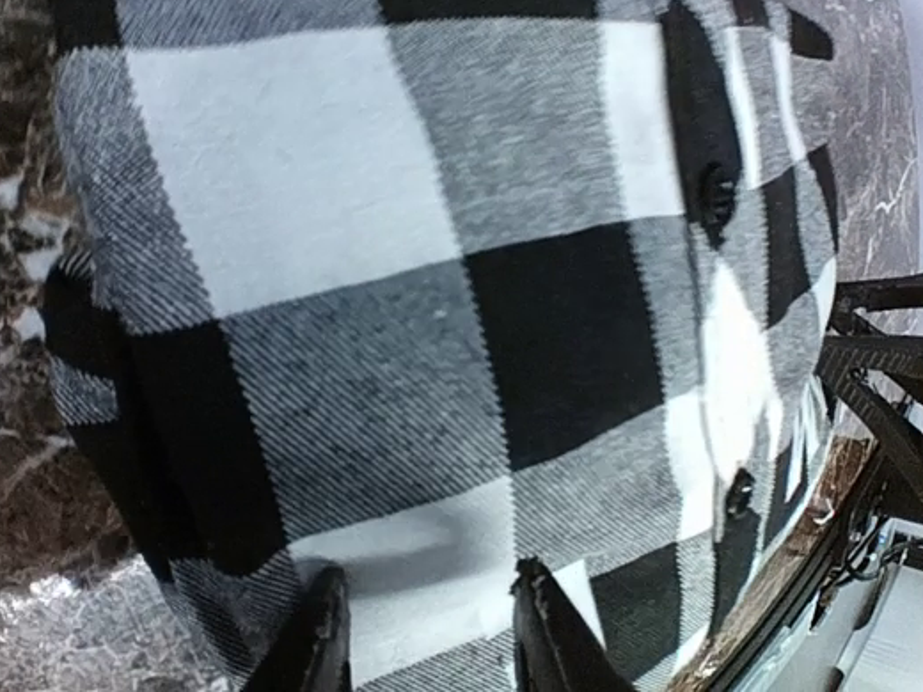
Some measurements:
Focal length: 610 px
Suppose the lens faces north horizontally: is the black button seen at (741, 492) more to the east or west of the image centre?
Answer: East
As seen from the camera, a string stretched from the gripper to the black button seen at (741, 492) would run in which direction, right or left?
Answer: Right
